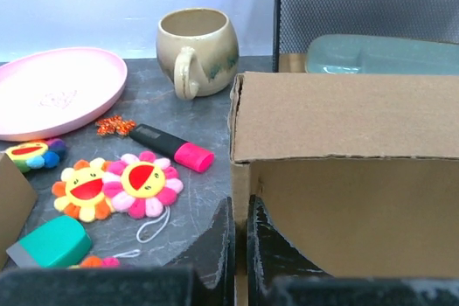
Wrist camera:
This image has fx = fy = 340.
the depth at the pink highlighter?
Along the camera's viewing axis, the pink highlighter is 347 millimetres out.

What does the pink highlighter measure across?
The span of the pink highlighter from edge to edge is 24 millimetres.

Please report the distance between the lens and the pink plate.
The range from the camera to the pink plate is 450 millimetres.

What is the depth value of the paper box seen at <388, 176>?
The distance from the camera to the paper box seen at <388, 176> is 186 millimetres.

